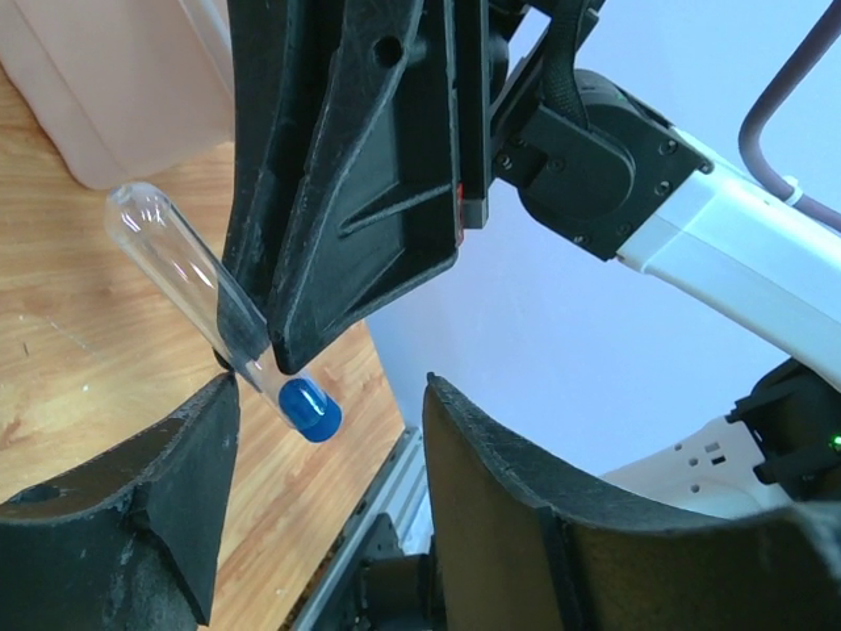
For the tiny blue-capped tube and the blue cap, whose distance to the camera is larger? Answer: The blue cap
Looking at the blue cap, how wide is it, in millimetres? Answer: Approx. 11 mm
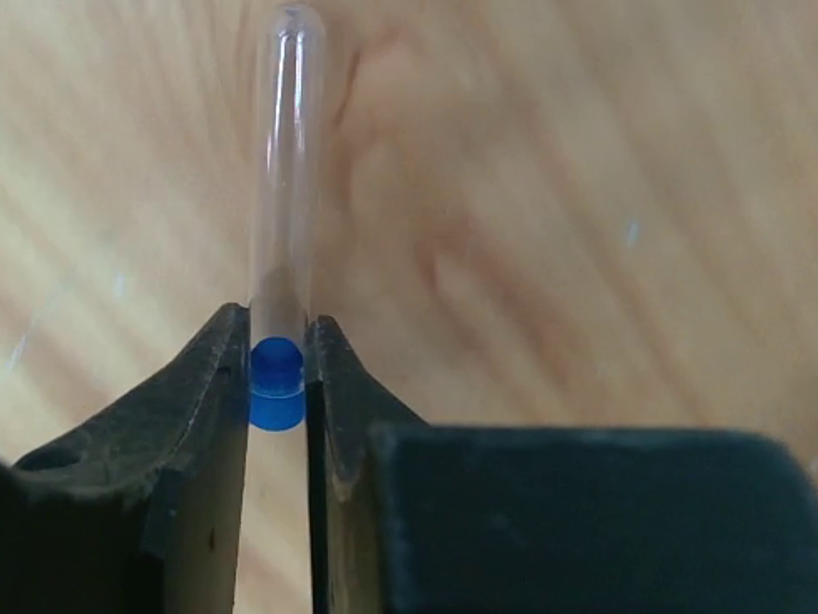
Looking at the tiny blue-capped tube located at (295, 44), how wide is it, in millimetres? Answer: Approx. 13 mm
